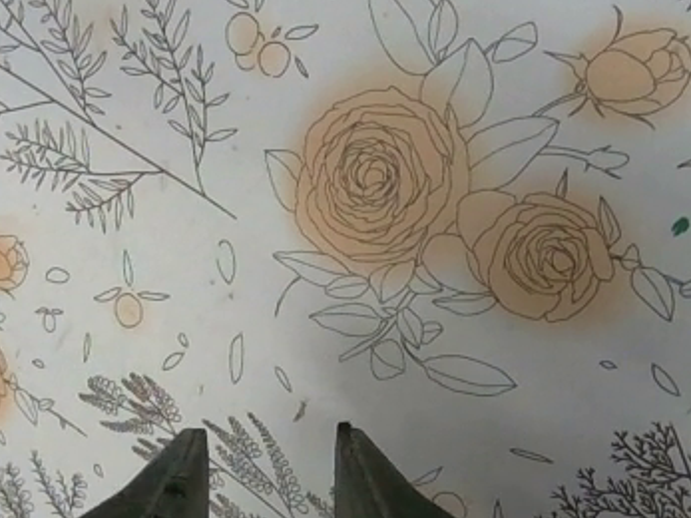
Query: Depth reading at the point at <668, 8>? No need to be exact. Don't use digits.
Result: sixteen centimetres
Query: between the point at <590, 178> and the point at <100, 190> which is further from camera
Result: the point at <100, 190>
Query: Find the distance between the point at <138, 110> and the camera. No need to be exact. Don't use digits.
Result: twenty centimetres
Query: Estimate the true distance between the point at <331, 78> and the point at <590, 178>. No need to be exact. Don't use digits.
Result: six centimetres
Query: depth of the point at <578, 379>
No need to be exact. Don't use digits.
Result: seventeen centimetres
